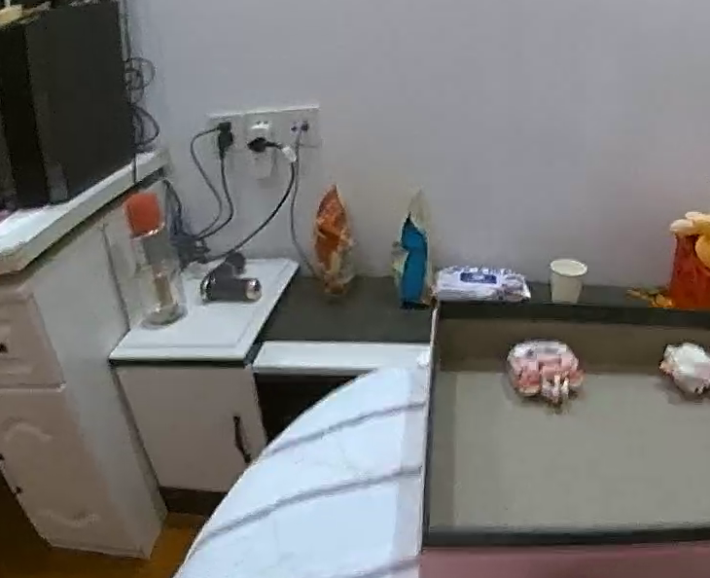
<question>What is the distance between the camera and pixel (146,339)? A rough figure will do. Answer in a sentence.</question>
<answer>The distance from the camera to pixel (146,339) comes out to 1132mm.</answer>
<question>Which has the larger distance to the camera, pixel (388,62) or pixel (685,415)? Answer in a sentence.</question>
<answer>In this photo, of pixel (388,62) and pixel (685,415), the more distant one is pixel (388,62).</answer>
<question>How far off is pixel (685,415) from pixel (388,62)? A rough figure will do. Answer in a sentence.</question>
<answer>The vector from pixel (388,62) to pixel (685,415) has a length of 972mm.</answer>
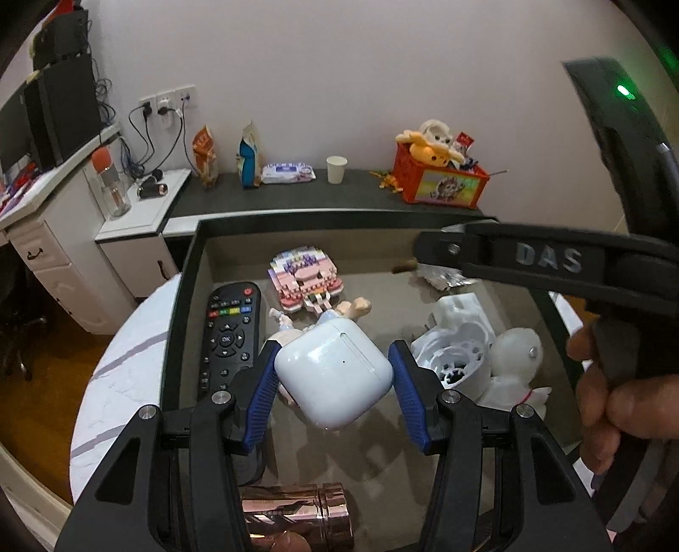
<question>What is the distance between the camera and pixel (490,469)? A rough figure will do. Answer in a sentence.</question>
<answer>The distance from the camera to pixel (490,469) comes out to 125mm.</answer>
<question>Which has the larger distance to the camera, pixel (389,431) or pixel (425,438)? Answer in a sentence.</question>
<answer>In this photo, of pixel (389,431) and pixel (425,438), the more distant one is pixel (389,431).</answer>
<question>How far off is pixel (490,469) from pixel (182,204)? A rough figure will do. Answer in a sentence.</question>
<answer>The vector from pixel (182,204) to pixel (490,469) has a length of 1006mm.</answer>
